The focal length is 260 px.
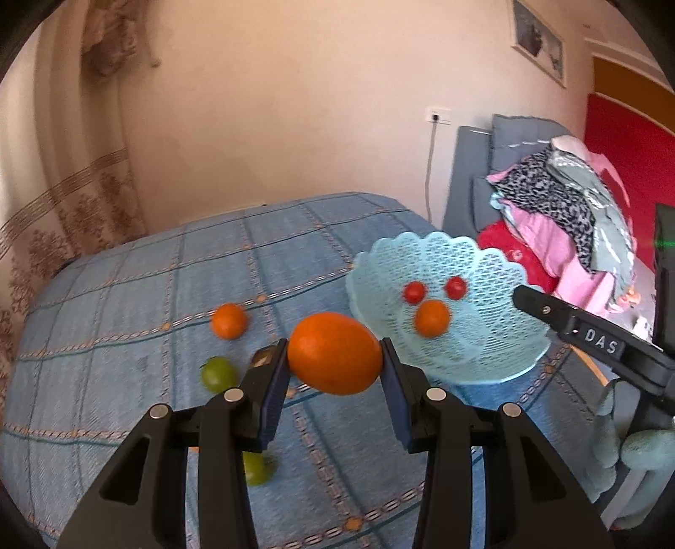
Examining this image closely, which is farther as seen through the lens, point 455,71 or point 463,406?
point 455,71

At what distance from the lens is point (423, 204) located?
148.3 cm

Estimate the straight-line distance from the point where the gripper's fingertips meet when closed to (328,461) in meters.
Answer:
0.113

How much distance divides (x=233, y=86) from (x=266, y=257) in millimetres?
895

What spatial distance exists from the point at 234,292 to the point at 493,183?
57.21 inches

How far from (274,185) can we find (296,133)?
0.854 feet

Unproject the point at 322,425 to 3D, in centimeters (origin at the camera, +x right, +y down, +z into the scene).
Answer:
(-1.0, 12.1, 19.1)

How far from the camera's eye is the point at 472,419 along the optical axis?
67mm

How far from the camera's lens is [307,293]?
0.312 m

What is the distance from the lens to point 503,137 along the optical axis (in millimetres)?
1078

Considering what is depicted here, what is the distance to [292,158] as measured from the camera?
3.481 ft

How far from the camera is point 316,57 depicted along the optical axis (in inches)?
31.53

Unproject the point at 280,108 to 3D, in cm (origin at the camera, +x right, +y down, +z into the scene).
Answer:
(-22.9, -71.8, 90.2)

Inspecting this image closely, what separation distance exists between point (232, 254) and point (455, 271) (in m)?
0.322

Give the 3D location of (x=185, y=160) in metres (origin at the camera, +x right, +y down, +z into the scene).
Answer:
(-0.625, -0.499, 0.875)

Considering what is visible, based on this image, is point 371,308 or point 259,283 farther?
point 259,283

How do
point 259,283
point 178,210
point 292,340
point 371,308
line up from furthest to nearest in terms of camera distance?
point 178,210
point 259,283
point 371,308
point 292,340

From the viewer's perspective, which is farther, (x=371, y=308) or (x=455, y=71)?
(x=455, y=71)

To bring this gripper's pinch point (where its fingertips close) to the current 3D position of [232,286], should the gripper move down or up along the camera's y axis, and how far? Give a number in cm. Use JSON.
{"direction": "up", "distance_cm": 2.5}

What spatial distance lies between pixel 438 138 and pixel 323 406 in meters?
1.496

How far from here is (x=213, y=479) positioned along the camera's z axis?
0.139ft

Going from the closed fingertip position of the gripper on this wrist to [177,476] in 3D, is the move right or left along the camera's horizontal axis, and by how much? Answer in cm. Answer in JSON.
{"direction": "left", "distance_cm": 4.6}

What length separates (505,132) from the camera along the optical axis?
1.057 meters

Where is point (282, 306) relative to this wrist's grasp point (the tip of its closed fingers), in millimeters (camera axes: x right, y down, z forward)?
(-60, -3, 165)

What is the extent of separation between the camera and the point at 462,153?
1279mm

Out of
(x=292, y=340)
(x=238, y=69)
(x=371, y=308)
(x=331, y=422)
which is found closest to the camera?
(x=292, y=340)

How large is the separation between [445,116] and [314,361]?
1.558 metres
